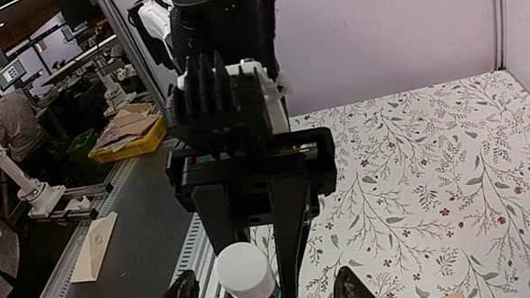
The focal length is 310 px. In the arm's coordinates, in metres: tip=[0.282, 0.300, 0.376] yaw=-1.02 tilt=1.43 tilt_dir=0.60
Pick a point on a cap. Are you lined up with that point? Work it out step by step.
Cap: at (244, 270)
Where the gripper would land if lowered vertically: (269, 287)
Error right in the image ~ -0.008 m
Error up in the image ~ 0.007 m
Image right, in the arm's axes = (cos(yaw), sin(yaw)) = (cos(-1.02), sin(-1.02)) = (0.523, -0.852)
Image up, in the arm's axes = (-sin(yaw), cos(yaw)) = (0.852, 0.523)
Move = error right * image right + error up * image up = -0.008 * (0.523, -0.852) + 0.007 * (0.852, 0.523) = (0.002, 0.010) m
Target = tip + move = (0.282, 0.300) + (0.002, 0.010) = (0.284, 0.310) m
Length of the move = sqrt(0.002**2 + 0.010**2) = 0.010 m
Lined up (within 0.02 m)? 0.010 < 0.02, so yes
